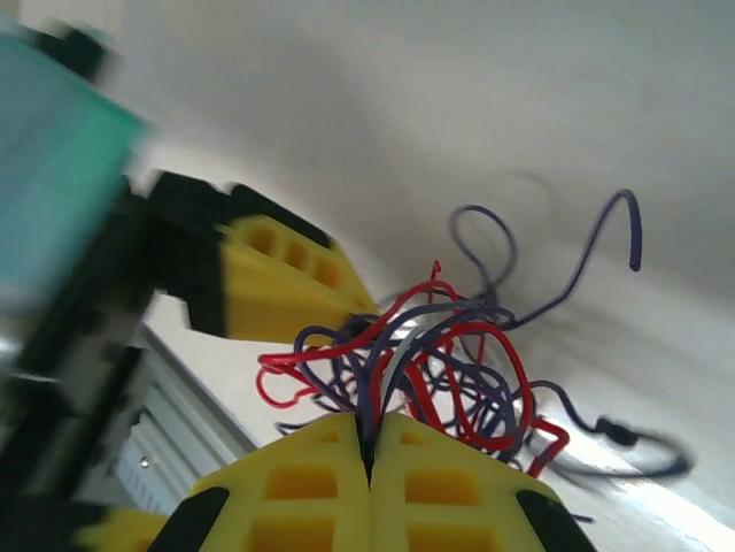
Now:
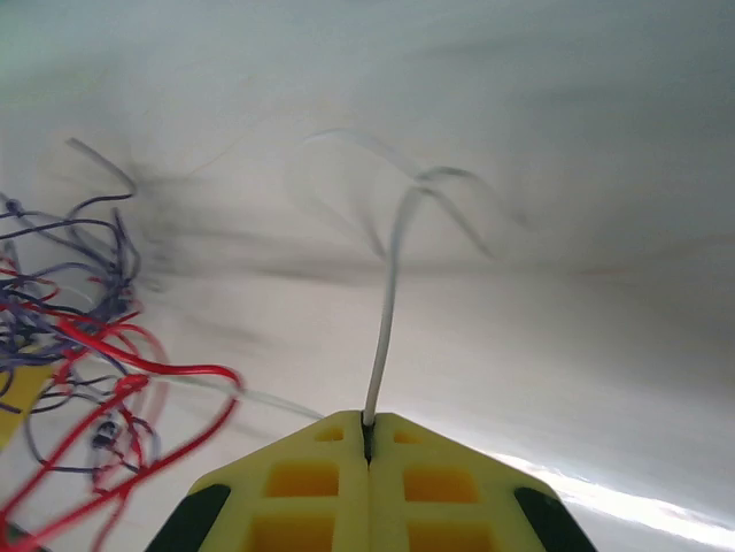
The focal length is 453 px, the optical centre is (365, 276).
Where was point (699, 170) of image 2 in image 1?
out of view
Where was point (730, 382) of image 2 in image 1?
out of view
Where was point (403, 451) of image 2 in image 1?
on the gripper
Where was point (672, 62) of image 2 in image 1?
out of view
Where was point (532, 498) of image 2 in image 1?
on the gripper
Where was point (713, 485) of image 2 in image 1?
out of view
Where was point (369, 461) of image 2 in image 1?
on the gripper
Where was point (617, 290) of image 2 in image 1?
out of view
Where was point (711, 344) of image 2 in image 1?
out of view
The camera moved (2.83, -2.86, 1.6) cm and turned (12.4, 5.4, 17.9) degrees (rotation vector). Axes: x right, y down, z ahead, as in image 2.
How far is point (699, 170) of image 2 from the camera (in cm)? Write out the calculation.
Same point in image 1: out of view, so can't triangulate
Depth ≈ 11.3 cm
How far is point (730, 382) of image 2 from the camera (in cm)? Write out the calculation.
Same point in image 1: out of view, so can't triangulate
Depth ≈ 11.2 cm
